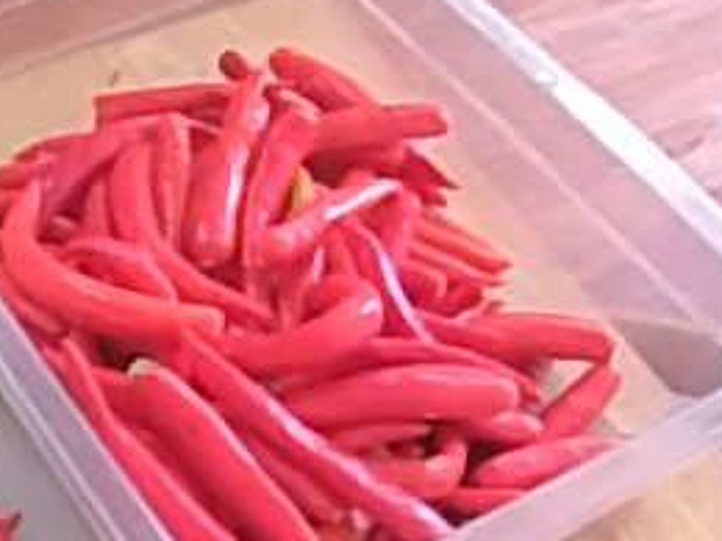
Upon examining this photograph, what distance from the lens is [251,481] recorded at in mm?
526

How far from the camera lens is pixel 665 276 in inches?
23.38

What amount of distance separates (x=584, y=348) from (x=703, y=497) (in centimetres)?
7.2

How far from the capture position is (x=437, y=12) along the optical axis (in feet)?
2.170

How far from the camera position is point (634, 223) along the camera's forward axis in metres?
0.604

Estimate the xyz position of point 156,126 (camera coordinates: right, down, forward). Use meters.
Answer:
(-0.085, -0.060, 0.645)

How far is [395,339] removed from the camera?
0.569 m

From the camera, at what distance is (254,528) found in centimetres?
52.6

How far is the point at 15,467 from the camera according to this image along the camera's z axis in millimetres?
565

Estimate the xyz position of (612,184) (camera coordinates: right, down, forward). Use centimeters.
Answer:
(9.4, -3.2, 61.1)

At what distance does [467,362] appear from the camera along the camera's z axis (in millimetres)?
562

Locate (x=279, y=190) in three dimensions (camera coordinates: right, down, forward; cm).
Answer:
(-3.3, -3.2, 62.2)

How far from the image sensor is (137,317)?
54.6 centimetres
